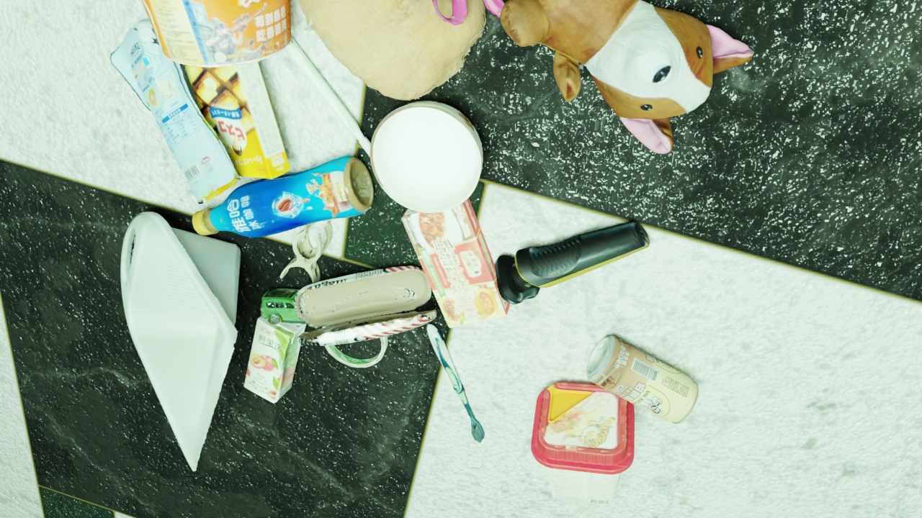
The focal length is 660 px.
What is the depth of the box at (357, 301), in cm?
77.3
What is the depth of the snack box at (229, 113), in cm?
70.2
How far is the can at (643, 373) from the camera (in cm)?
75.7
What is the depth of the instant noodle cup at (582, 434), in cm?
79.8
